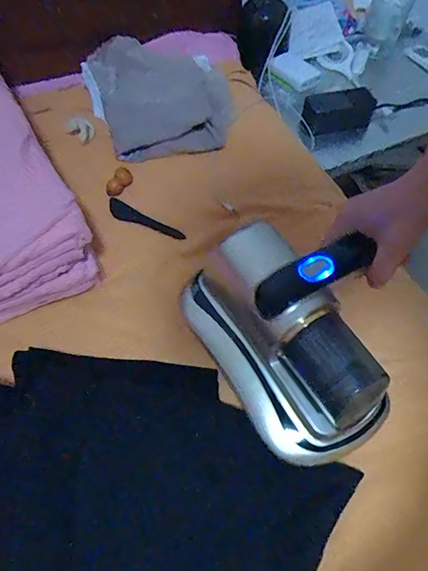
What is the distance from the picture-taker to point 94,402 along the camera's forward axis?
445 millimetres

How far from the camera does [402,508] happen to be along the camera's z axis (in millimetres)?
405

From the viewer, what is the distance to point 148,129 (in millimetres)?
665

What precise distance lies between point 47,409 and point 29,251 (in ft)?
0.53

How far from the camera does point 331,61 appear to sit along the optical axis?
3.117 ft

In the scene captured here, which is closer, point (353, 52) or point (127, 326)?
point (127, 326)

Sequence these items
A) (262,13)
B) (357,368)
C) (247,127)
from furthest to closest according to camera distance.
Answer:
(262,13)
(247,127)
(357,368)

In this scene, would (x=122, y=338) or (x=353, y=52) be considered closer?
(x=122, y=338)

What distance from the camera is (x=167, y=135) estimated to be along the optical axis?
67.8cm

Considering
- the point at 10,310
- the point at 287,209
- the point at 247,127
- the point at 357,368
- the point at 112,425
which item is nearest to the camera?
the point at 357,368

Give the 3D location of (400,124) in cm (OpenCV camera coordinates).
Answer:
(36.9, -31.6, 85.7)

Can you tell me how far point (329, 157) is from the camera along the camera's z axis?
2.662ft

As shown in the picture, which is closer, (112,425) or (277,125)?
(112,425)

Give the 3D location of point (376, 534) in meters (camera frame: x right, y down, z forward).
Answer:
(0.150, 0.231, 0.394)

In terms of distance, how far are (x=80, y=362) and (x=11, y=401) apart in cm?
7.2

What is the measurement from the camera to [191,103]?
0.70 m

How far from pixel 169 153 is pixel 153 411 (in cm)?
40.4

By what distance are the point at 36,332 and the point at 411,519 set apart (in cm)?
43.9

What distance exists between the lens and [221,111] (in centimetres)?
73.4

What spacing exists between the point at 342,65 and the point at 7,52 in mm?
682

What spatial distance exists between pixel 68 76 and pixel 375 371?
668mm

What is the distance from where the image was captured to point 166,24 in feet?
2.56

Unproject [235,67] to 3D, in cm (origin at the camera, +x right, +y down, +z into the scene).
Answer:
(3.9, -38.7, 79.1)
